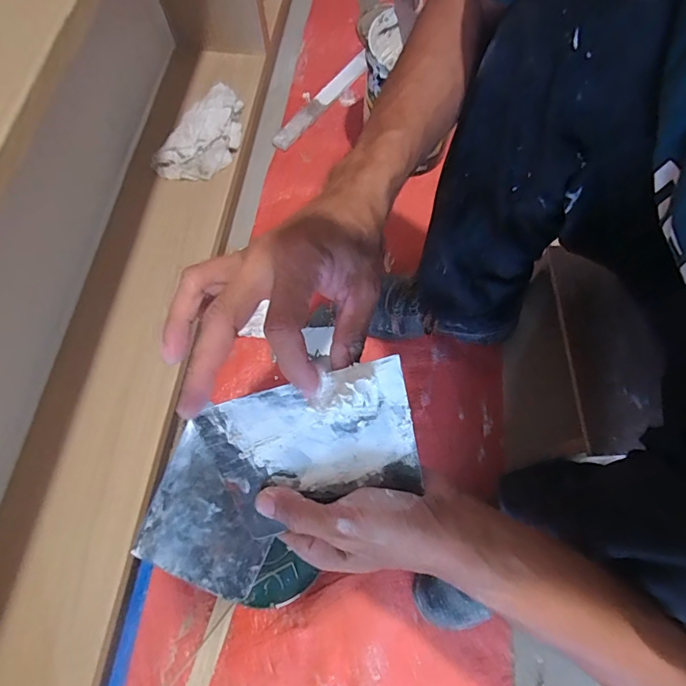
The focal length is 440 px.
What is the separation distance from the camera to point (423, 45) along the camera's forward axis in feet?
1.125

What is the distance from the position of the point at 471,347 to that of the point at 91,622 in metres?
0.603

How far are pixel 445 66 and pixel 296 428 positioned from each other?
292 mm

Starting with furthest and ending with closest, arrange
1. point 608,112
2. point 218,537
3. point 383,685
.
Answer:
point 383,685
point 218,537
point 608,112

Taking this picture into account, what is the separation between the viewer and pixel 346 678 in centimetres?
54.0

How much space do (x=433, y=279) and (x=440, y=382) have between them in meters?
0.209

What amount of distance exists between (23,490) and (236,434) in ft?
1.329

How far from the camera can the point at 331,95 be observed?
0.899 metres

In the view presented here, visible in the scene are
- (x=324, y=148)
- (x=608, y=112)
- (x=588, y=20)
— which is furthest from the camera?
(x=324, y=148)

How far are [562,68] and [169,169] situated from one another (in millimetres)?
574

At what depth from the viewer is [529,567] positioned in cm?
25.2

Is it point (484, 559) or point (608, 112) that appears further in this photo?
point (608, 112)

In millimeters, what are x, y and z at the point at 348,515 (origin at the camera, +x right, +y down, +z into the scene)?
(3, 99, 252)

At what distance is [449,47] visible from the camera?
33.9 cm

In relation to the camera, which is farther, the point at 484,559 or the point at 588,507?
the point at 588,507

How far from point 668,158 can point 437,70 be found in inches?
7.08

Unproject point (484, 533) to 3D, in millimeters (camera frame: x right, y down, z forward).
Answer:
(84, 113, 259)

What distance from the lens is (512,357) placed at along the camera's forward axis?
0.692m

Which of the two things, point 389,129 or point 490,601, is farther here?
point 389,129

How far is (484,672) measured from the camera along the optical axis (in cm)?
54.6

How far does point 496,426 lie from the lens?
645 mm

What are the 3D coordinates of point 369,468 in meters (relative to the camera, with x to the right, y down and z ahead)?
(0.017, 0.079, 0.274)

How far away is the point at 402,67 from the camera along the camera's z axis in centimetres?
35.0
